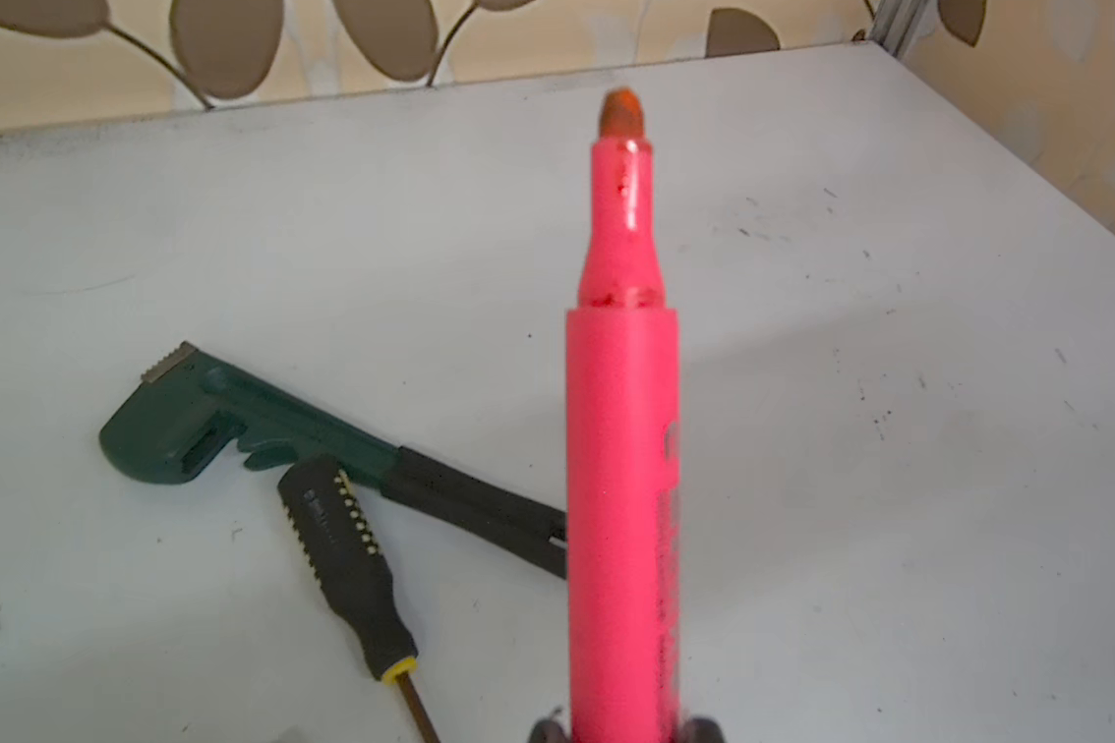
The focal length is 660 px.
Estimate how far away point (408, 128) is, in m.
0.476
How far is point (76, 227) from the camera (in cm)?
36.9
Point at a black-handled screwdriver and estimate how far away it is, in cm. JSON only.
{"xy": [317, 490], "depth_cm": 26.7}
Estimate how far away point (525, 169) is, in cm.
46.8
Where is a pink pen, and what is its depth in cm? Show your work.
Pixel: (624, 330)
Endpoints: (567, 532), (676, 532)
Span in the image = 676 - 567 = 109 px
Actual span ~ 1.4 cm
Depth = focal length * actual span / span in the image = 660 * 1.4 / 109 = 8.5 cm
